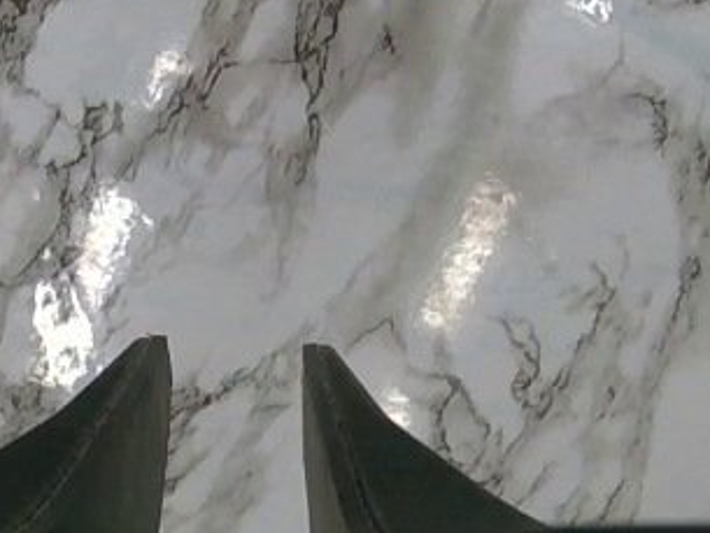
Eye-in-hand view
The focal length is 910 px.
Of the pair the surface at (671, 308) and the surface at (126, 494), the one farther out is the surface at (671, 308).
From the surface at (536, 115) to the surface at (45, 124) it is 143 millimeters.
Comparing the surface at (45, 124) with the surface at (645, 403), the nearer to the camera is the surface at (45, 124).
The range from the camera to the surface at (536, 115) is 272 millimeters.
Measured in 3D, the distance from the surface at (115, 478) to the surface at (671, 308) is 233 millimeters.
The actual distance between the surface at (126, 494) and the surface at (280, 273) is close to 172 millimeters.
